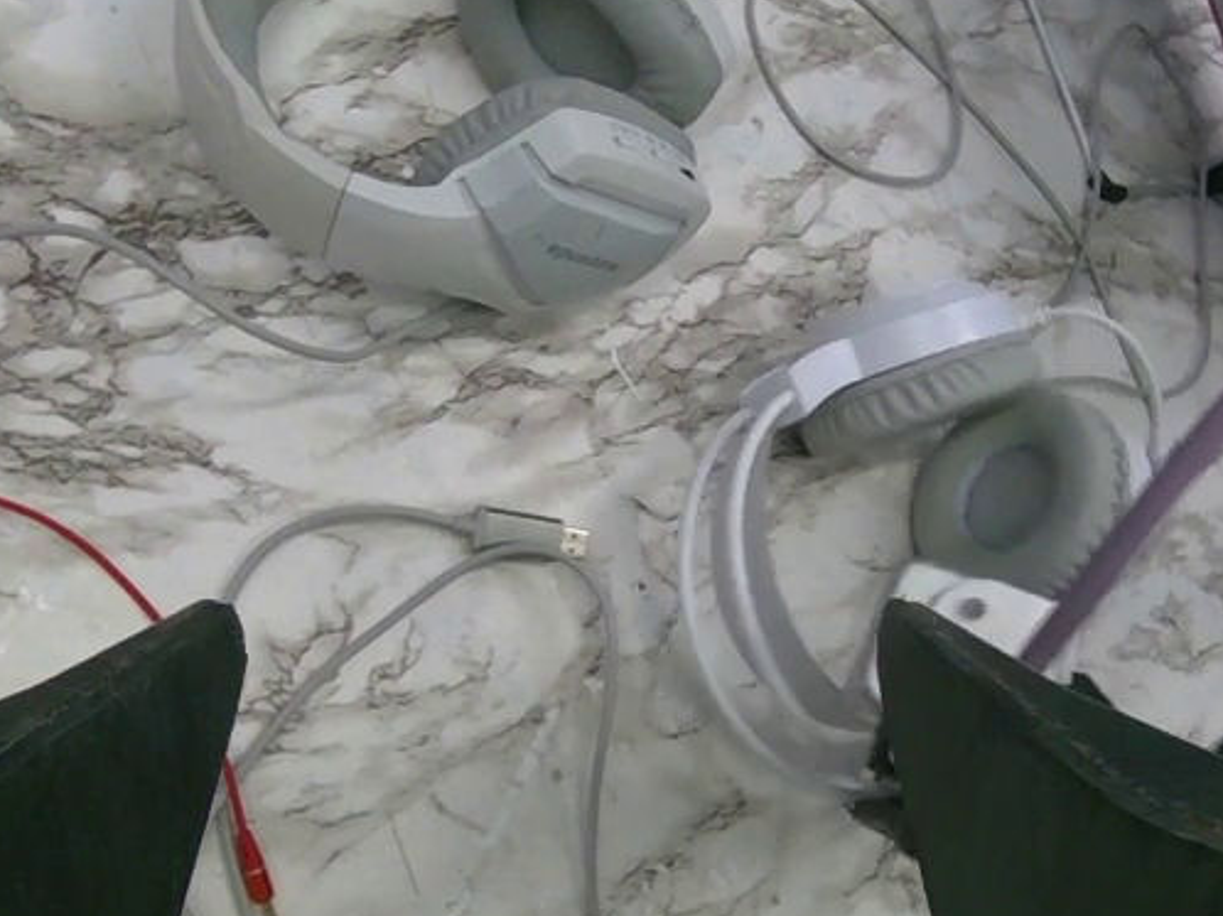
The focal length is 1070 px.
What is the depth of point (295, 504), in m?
0.393
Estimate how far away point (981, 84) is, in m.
0.608
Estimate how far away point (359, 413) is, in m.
0.411
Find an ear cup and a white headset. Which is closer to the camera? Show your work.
Ear cup: at (573, 11), depth ≈ 41.8 cm
White headset: at (551, 200), depth ≈ 36.5 cm
Depths: 36.5 < 41.8
Closer to the camera: white headset
